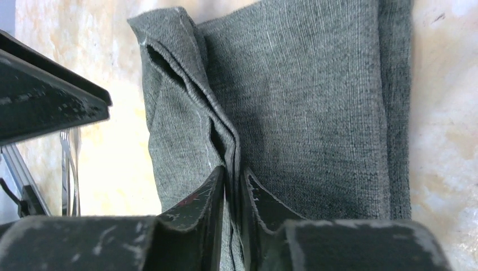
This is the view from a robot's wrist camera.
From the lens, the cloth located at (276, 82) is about 13 centimetres away.
